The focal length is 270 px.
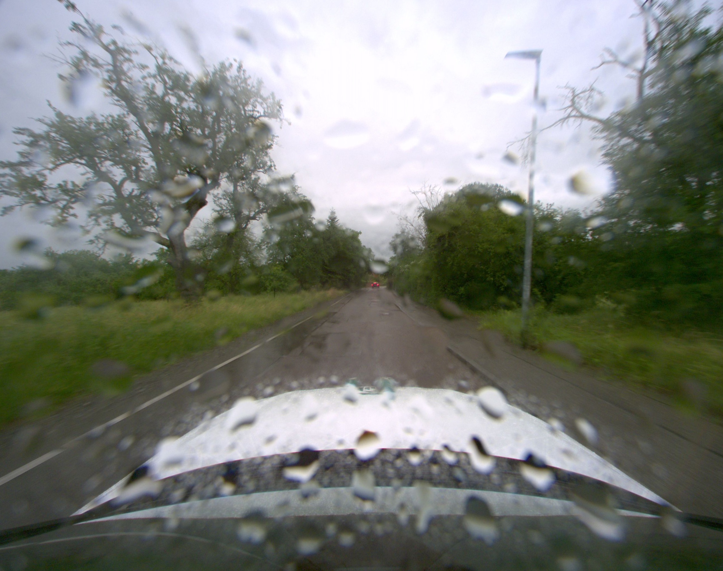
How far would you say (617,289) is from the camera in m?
6.79

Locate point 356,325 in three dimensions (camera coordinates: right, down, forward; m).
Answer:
(-0.37, 1.52, 10.04)

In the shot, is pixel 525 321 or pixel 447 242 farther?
pixel 447 242

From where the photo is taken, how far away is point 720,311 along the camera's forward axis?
5.39 metres

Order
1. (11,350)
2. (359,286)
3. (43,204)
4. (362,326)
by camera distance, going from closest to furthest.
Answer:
(11,350) → (362,326) → (43,204) → (359,286)

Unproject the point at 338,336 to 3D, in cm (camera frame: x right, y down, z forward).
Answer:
(-85, 155, 816)

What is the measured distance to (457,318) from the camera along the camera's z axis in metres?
11.1

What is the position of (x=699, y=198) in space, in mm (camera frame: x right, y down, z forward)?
(6313, -1595, 5135)

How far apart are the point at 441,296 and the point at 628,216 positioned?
31.3 ft

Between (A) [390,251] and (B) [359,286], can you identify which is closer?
(A) [390,251]

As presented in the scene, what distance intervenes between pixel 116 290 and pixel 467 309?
1414 inches

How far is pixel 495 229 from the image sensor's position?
12.9 meters

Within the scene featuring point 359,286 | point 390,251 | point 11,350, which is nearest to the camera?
point 11,350

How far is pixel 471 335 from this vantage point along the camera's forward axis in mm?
7292

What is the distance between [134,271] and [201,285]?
113 ft

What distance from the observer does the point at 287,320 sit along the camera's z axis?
39.5 feet

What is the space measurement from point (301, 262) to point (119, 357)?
21.9 meters

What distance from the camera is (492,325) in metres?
7.99

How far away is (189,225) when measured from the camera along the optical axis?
37.1ft

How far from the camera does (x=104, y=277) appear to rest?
95.7ft

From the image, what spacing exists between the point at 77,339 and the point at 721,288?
39.7 ft

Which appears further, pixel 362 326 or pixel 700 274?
pixel 362 326

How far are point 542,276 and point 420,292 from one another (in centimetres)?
818
